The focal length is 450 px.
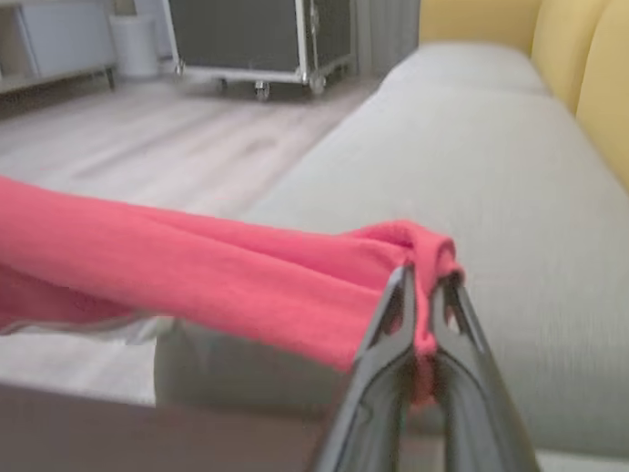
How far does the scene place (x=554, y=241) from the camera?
0.458 m

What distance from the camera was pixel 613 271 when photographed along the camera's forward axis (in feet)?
1.341

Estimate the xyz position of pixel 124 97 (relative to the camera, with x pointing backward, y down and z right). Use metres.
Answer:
(-2.692, -0.745, -0.995)

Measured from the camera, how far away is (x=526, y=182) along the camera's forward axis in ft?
1.947

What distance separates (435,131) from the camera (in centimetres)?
80.7

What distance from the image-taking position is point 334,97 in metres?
2.645

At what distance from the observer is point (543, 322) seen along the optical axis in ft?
1.182

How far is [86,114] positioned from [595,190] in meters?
2.365

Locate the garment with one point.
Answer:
(200, 280)

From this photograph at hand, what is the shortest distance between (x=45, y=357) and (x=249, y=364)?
64.9cm

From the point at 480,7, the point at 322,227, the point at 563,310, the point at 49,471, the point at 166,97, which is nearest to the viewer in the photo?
the point at 49,471

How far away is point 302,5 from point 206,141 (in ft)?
2.814

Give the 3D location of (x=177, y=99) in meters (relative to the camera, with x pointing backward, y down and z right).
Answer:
(-2.615, -0.724, -0.704)

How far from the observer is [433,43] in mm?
2327

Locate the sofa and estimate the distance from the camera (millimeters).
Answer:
(527, 226), 484 millimeters

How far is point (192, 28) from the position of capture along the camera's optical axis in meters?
2.459

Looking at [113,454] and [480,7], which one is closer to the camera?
[113,454]

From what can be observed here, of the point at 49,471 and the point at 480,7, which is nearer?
the point at 49,471

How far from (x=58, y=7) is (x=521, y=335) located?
2.756 m
